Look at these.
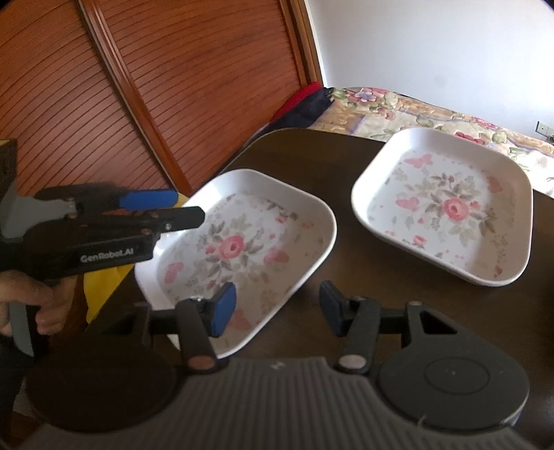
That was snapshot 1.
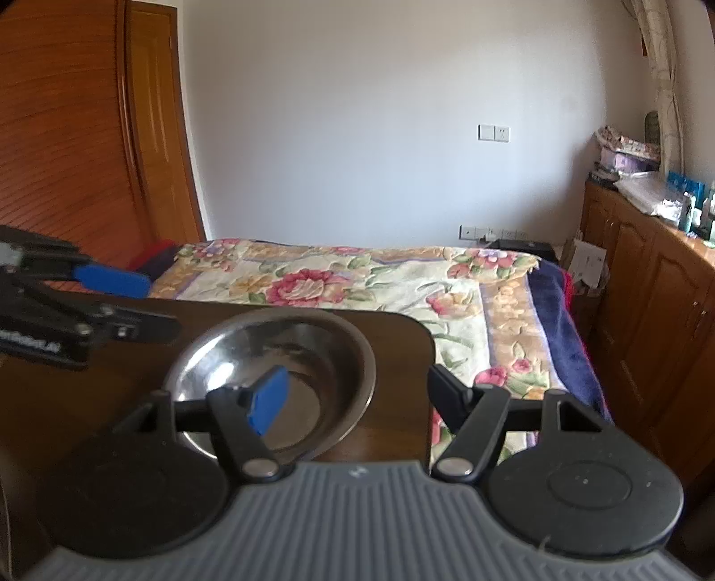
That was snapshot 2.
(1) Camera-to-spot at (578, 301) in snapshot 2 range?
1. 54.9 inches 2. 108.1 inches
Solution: 1
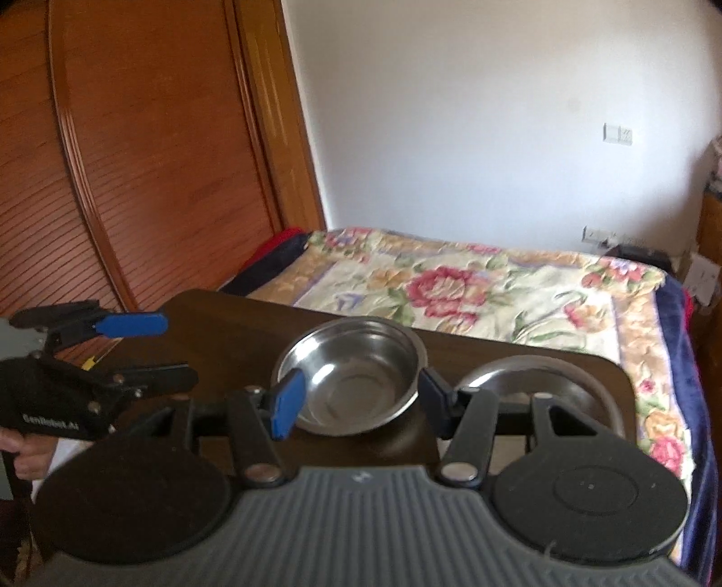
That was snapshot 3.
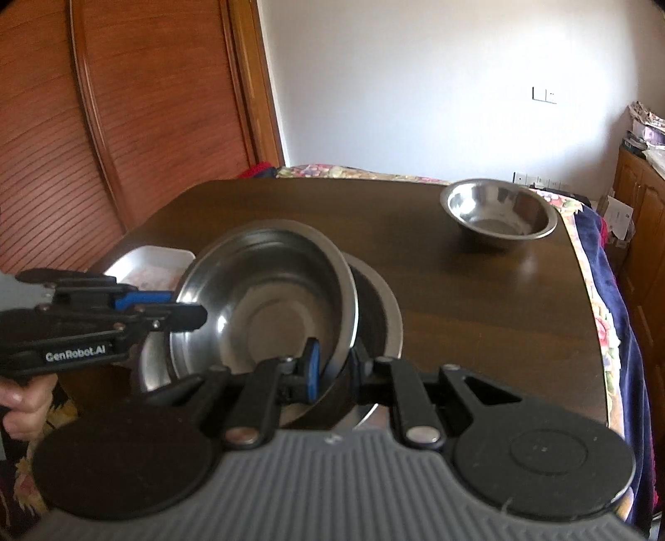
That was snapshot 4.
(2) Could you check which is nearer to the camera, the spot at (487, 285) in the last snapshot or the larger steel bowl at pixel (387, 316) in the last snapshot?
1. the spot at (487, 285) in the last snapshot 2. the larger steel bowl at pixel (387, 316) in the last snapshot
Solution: 2
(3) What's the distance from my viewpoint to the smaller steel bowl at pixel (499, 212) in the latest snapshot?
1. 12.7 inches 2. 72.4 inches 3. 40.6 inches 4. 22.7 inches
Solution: 1
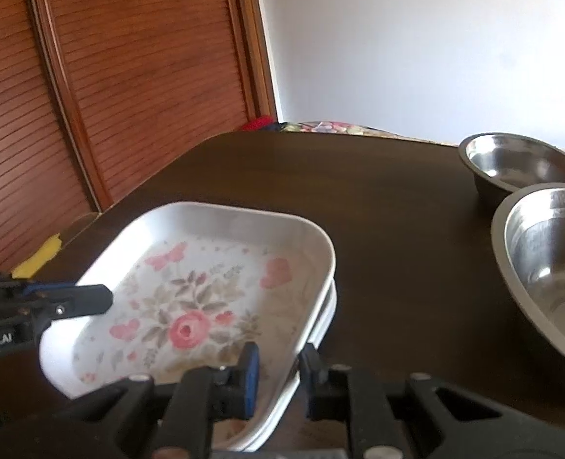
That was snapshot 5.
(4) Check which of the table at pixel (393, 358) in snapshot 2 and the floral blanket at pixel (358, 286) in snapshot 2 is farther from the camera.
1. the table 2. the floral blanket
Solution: 2
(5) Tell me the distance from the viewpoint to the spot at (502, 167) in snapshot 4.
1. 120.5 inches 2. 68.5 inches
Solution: 2
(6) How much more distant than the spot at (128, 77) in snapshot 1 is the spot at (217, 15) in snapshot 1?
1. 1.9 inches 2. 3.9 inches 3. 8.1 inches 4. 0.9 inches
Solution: 2
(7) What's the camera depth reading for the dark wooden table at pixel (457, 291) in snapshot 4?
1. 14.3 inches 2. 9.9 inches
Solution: 2
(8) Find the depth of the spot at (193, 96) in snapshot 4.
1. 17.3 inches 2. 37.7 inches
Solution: 2
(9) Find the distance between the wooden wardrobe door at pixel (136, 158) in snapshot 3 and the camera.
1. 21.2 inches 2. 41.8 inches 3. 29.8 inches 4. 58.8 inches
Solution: 3
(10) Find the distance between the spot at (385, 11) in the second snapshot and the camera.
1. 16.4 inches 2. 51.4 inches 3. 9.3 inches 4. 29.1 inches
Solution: 2
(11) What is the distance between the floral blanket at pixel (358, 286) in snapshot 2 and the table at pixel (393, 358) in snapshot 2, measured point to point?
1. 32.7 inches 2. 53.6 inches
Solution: 1
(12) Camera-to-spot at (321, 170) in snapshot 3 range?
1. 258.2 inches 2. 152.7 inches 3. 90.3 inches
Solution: 3
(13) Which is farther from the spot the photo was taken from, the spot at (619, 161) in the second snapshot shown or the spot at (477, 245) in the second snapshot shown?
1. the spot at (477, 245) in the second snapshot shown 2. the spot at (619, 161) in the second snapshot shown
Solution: 1
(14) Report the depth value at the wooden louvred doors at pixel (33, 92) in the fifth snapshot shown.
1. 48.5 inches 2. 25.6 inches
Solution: 2
